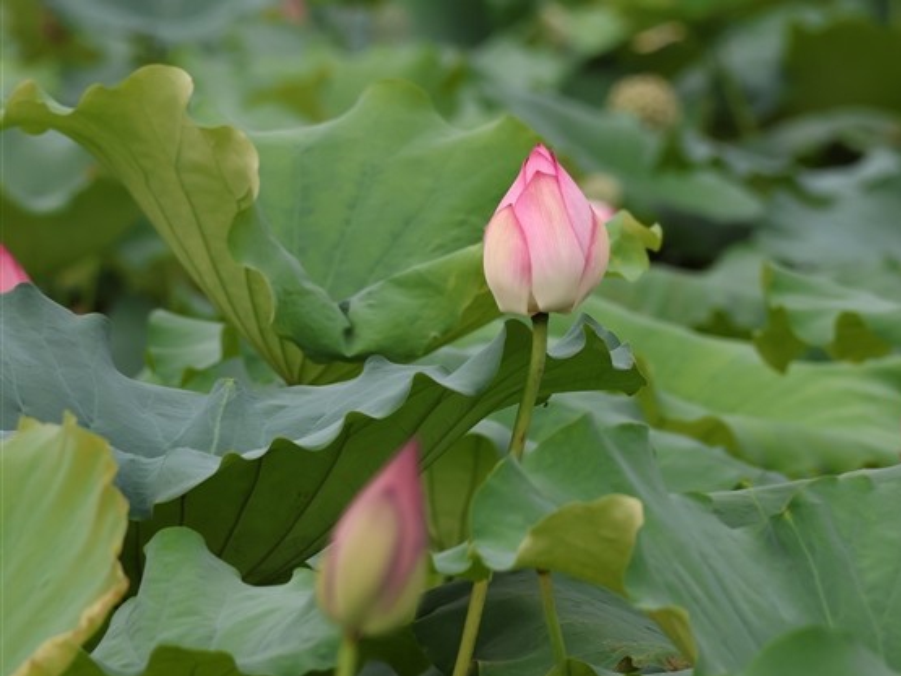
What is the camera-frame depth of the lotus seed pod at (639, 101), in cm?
841.4
